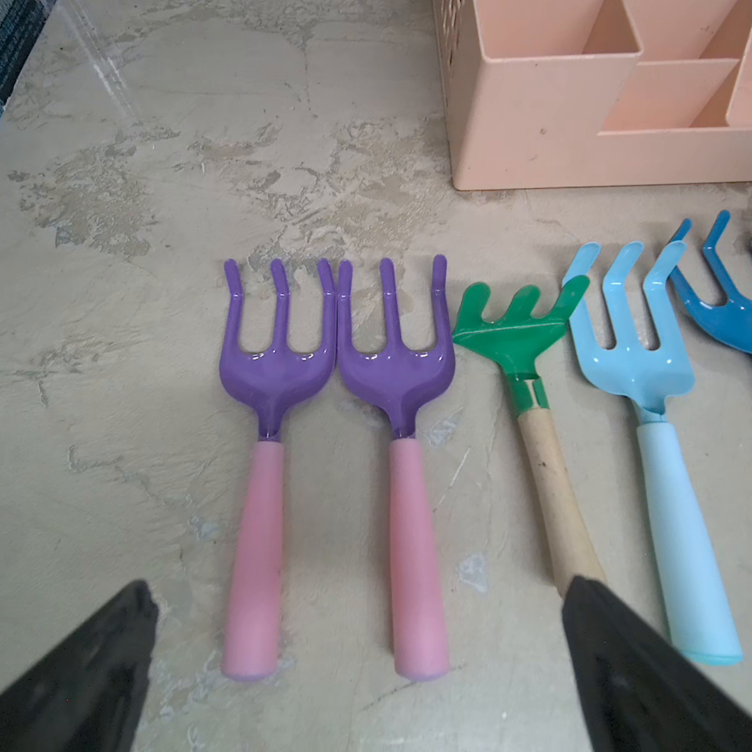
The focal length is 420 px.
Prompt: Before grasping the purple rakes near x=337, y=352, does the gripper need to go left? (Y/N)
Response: Y.

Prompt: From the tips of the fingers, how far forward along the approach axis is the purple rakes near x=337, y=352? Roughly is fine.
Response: Around 0.18 m to go.

